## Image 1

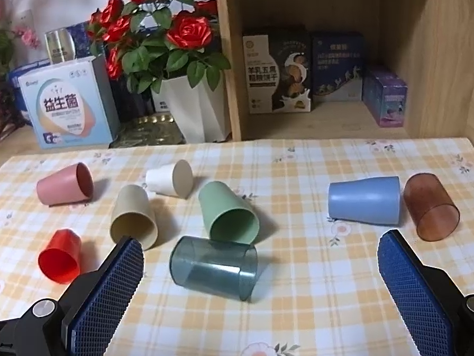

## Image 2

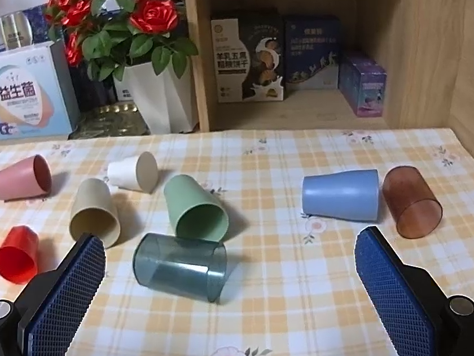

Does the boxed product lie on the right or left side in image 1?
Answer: Right
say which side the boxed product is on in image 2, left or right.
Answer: Right
